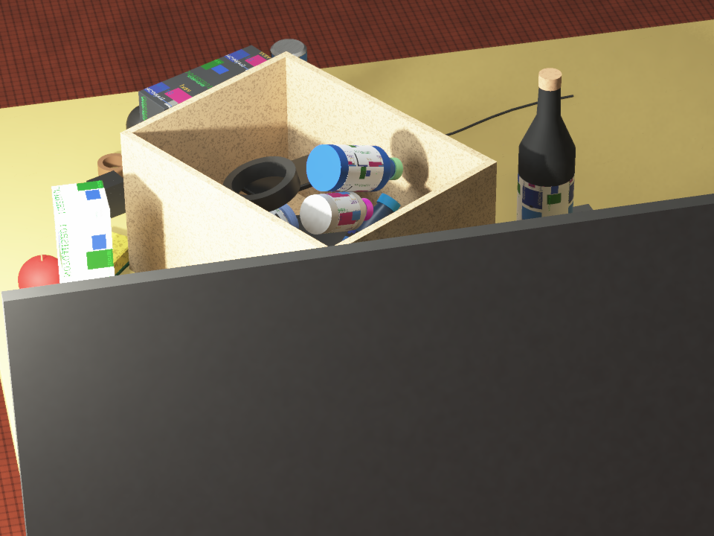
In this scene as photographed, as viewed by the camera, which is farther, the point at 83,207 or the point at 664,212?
the point at 83,207

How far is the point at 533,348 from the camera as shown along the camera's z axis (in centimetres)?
316.0

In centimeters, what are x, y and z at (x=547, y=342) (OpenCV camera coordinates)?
(22.5, 8.8, 315.9)

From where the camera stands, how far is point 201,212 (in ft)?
11.33

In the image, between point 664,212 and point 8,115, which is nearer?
point 664,212

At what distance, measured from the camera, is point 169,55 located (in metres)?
5.78

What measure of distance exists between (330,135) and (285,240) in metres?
0.37

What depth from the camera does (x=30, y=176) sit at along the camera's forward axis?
3.84 meters

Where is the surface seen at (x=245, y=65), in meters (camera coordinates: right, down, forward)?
(-0.158, -0.287, 3.769)

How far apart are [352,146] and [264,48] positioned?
2.37m

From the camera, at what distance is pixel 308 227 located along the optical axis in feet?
11.27

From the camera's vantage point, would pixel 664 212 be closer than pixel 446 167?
Yes

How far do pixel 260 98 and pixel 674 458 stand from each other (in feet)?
2.61

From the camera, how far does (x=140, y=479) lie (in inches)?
123.46

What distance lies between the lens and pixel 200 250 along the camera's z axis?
3494 millimetres

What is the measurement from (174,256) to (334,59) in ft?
7.41

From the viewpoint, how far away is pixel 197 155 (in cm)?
363.0

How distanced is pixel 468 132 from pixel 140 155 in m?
0.62

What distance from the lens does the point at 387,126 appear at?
140.69 inches

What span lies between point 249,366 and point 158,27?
9.468 feet

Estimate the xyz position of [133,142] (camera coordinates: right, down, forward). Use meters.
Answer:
(-0.294, -0.165, 3.504)

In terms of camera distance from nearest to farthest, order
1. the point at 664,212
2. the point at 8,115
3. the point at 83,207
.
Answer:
the point at 664,212 → the point at 83,207 → the point at 8,115

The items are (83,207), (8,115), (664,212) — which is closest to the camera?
(664,212)
